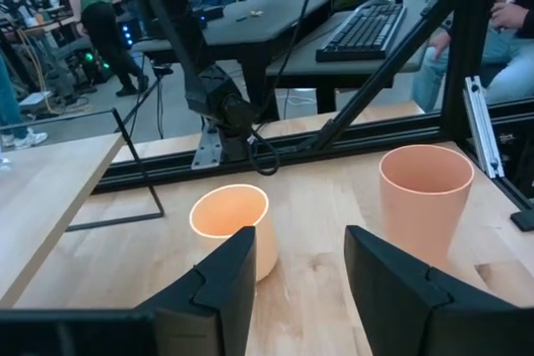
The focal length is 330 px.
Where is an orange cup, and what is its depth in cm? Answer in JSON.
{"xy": [425, 170], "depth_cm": 31.8}
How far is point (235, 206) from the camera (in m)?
0.39
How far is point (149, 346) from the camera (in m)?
0.04
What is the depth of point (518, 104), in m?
0.56
